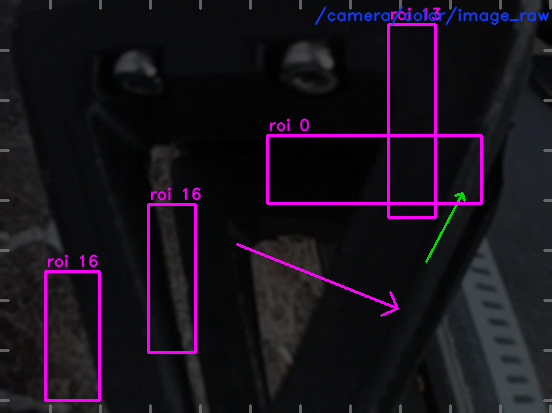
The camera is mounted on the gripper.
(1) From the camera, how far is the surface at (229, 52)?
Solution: I'd estimate 68 millimeters.
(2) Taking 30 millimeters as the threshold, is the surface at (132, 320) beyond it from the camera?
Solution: yes
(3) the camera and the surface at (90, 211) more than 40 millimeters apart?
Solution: yes
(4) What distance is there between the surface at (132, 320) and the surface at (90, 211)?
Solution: Best guess: 14 millimeters.
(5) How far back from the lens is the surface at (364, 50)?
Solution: I'd estimate 63 millimeters.
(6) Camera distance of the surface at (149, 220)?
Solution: Estimated at 77 millimeters.
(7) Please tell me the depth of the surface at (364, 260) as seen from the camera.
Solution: Approximately 63 millimeters.
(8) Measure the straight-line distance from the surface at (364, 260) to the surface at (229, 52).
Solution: approx 27 millimeters
